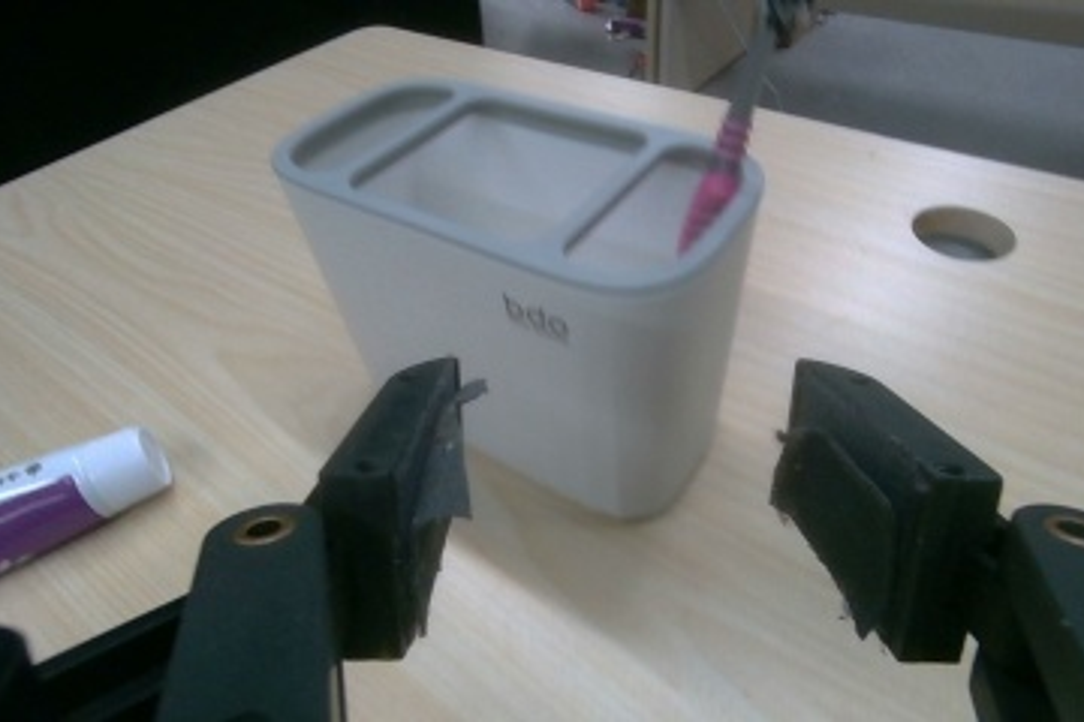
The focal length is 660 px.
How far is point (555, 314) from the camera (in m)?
0.169
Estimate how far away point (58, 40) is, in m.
0.743
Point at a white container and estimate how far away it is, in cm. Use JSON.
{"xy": [489, 203], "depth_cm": 26.5}
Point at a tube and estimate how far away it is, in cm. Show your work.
Location: (4, 515)
Endpoints: (14, 467), (53, 545)
Span in the image = √((53 − 14)² + (545 − 467)²) = 87 px
True span ≈ 3.1 cm
Depth = focal length × true span / span in the image = 660 × 3.1 / 87 = 23.5 cm
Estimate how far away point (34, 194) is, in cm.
43.8
